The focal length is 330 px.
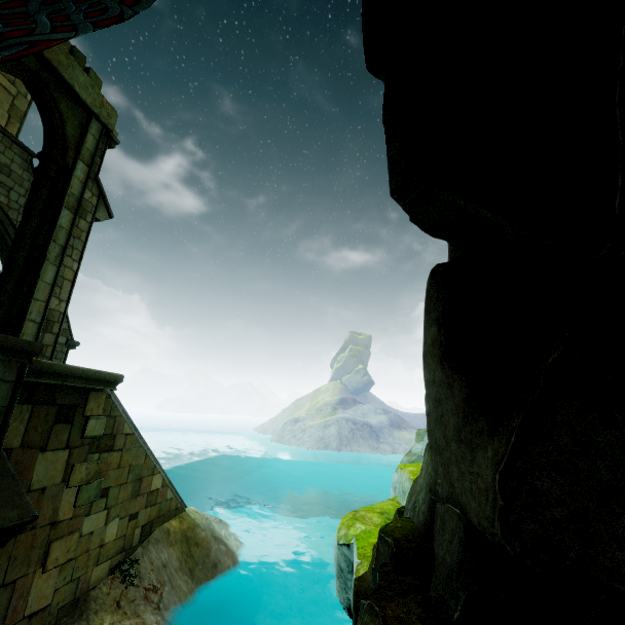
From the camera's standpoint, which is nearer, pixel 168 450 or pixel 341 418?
pixel 341 418

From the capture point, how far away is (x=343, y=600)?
605cm

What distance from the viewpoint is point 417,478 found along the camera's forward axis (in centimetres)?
404

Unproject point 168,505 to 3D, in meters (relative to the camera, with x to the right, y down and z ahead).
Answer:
(-4.08, 5.51, 9.42)

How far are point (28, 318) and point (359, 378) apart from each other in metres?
71.5

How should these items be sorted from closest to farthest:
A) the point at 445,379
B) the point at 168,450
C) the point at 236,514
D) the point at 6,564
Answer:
the point at 445,379, the point at 6,564, the point at 236,514, the point at 168,450

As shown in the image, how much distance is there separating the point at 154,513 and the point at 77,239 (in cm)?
762

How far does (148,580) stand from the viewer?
7.74 m

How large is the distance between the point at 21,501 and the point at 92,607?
14.3 feet

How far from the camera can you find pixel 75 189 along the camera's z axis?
8.77 meters

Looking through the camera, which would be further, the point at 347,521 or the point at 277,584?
the point at 277,584

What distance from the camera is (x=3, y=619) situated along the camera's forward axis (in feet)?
16.8

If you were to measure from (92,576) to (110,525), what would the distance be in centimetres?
87

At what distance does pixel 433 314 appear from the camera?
2.17m

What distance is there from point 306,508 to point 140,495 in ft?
104

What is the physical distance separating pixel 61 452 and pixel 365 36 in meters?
7.65

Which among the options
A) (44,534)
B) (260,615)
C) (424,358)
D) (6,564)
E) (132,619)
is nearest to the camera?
(424,358)

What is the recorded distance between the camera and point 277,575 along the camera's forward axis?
10529 millimetres

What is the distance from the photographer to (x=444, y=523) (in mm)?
2484

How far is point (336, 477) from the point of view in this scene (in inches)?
1495

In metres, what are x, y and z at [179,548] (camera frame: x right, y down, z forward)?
(-3.56, 6.40, 8.93)

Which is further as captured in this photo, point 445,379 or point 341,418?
point 341,418

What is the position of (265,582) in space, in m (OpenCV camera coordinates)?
(-1.38, 8.25, 10.01)
